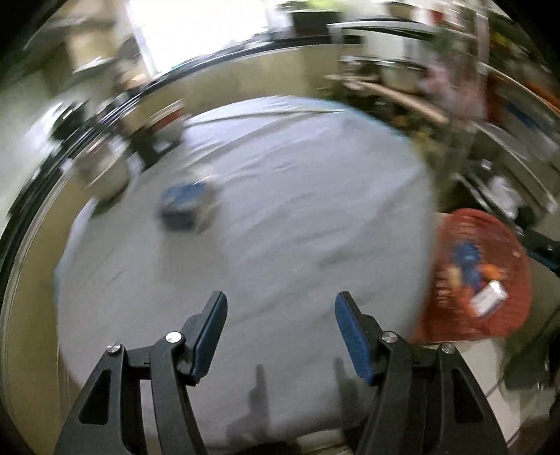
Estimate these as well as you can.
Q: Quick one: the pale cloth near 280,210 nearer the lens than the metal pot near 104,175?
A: yes
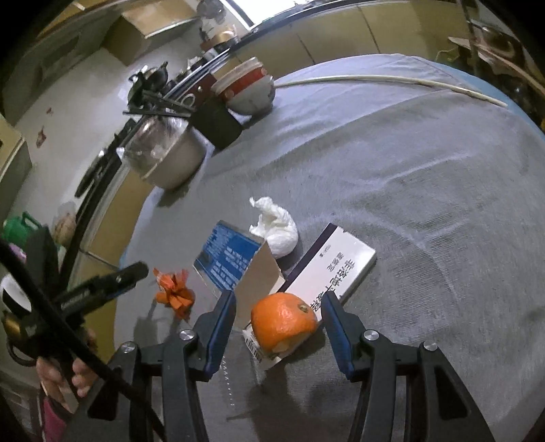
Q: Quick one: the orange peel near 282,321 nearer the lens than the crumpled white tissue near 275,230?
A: yes
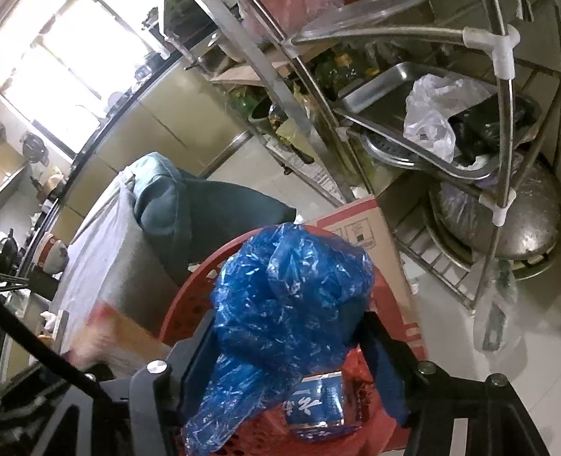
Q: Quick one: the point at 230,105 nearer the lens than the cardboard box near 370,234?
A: no
